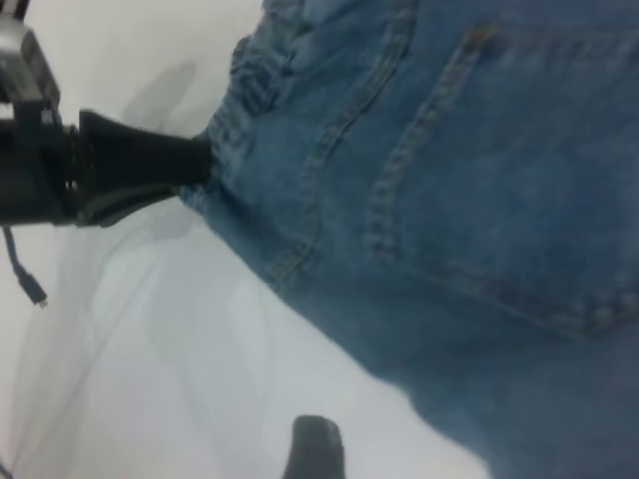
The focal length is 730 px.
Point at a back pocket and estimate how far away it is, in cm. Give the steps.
Pixel: (503, 201)
Edge pixels: (503, 30), (503, 307)
Size in the image = 307 - 30 = 277 px
True size ≈ 10.9 cm
Distance = focal length × true size / size in the image = 730 × 10.9 / 277 = 28.7 cm
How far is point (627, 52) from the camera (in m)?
0.261
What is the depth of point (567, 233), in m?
0.269
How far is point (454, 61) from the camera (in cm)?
30.0
